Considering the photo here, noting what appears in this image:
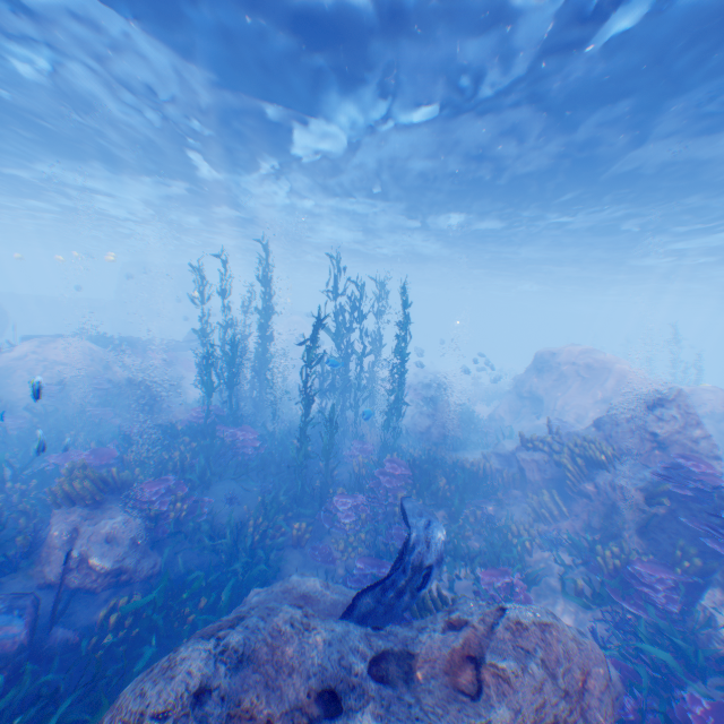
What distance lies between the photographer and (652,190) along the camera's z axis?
1595cm

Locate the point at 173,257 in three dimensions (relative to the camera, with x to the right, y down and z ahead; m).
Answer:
(-26.08, -14.49, 50.12)

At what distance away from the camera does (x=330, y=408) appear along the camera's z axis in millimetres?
11422

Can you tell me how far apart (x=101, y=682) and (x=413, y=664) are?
4984 millimetres

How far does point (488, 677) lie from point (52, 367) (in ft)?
70.1

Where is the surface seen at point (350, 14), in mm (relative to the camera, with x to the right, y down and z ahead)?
(-272, -7958, 8281)

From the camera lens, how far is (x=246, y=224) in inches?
1117

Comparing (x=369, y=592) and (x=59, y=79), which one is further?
(x=59, y=79)

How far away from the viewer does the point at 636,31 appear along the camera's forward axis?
8047 mm

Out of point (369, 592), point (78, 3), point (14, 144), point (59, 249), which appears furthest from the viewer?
point (59, 249)

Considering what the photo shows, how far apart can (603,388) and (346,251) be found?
2519 cm

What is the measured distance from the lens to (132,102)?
41.6ft

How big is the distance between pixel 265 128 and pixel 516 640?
1626 centimetres

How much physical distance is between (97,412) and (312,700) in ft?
55.0

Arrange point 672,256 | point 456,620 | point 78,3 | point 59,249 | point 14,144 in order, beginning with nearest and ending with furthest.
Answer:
1. point 456,620
2. point 78,3
3. point 14,144
4. point 672,256
5. point 59,249

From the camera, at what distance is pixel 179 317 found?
42.3m

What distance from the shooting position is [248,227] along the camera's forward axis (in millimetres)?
29406

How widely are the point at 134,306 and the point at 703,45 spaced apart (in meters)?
47.4

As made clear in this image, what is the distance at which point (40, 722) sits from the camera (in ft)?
15.9

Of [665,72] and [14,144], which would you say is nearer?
[665,72]

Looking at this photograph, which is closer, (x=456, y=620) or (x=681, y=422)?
(x=456, y=620)

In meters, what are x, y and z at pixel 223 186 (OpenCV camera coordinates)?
(-7.75, -9.83, 20.23)

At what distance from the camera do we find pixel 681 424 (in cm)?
969
